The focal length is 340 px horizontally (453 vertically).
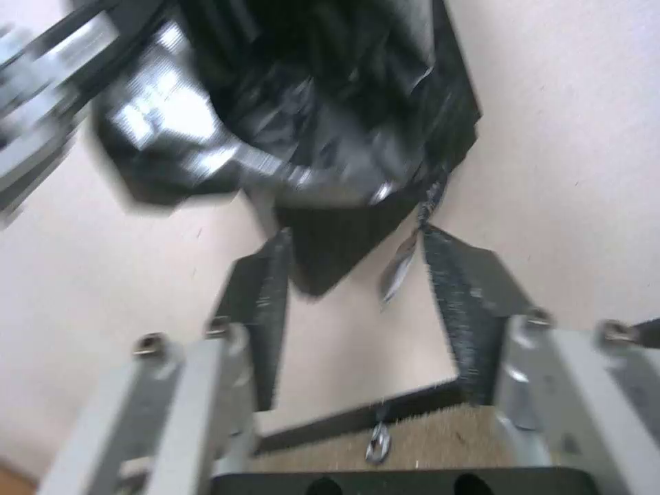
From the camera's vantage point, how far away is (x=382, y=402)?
628 mm

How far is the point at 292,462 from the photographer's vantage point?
66.7cm

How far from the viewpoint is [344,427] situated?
645 millimetres

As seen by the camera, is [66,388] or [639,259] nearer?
[639,259]

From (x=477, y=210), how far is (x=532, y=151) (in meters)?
0.082

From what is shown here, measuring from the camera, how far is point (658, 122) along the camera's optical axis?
13.97 inches

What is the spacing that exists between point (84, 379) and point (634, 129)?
0.876 metres

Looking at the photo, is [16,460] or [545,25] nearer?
[545,25]

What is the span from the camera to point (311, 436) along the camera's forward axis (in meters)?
0.664

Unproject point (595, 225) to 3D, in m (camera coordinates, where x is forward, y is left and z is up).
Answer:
(0.425, -0.343, 0.022)

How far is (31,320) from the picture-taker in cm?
52.0

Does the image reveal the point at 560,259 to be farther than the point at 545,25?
Yes

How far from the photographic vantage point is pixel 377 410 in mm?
631

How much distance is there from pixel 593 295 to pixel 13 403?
107.7cm

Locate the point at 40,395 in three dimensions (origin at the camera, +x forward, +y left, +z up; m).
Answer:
(0.655, 0.579, -0.221)

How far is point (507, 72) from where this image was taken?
1.161ft

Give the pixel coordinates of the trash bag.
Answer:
[310, 137]

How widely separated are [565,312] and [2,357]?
95.0cm
